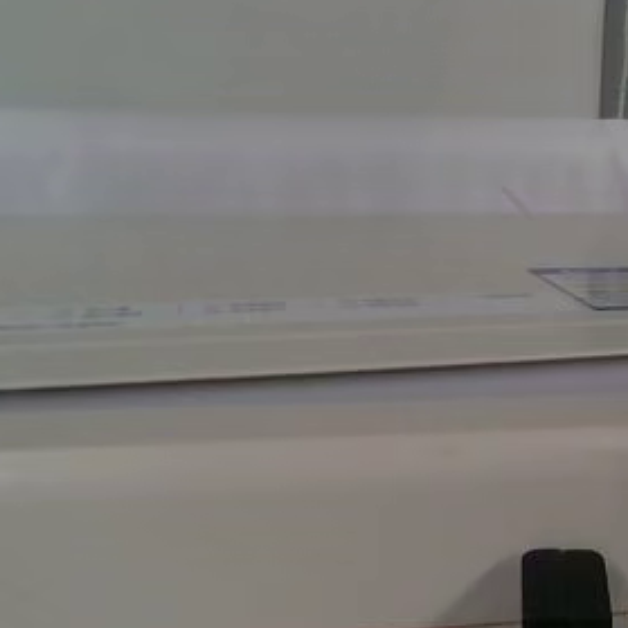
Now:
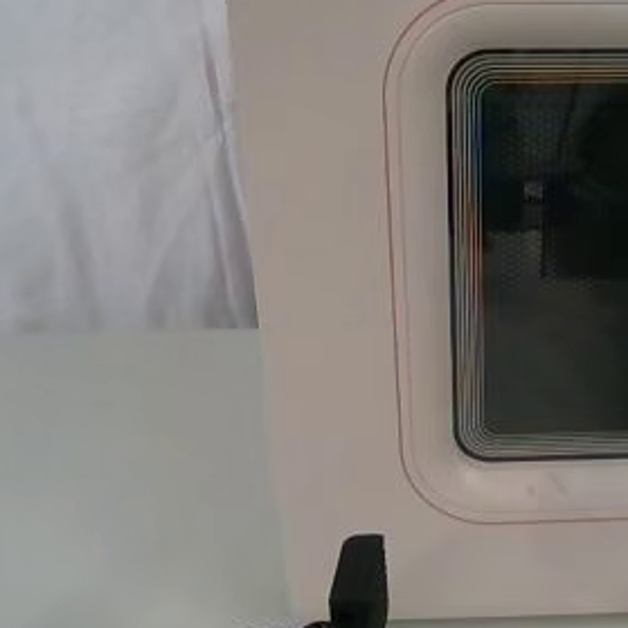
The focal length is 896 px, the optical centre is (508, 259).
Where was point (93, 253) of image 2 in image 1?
out of view
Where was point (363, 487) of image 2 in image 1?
out of view
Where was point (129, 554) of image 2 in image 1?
out of view
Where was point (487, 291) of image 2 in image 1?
out of view
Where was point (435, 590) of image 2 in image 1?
out of view
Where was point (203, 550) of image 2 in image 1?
out of view
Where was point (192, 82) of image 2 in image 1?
out of view
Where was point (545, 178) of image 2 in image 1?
out of view
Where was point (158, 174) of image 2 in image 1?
out of view
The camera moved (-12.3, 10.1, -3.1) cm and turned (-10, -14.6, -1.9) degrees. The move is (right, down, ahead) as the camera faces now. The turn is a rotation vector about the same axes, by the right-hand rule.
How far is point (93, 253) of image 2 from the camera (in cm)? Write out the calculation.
In image 1: out of view, so can't triangulate
Estimated depth ≈ 60.4 cm
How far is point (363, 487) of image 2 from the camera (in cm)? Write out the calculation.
In image 1: out of view, so can't triangulate
Estimated depth ≈ 27.4 cm
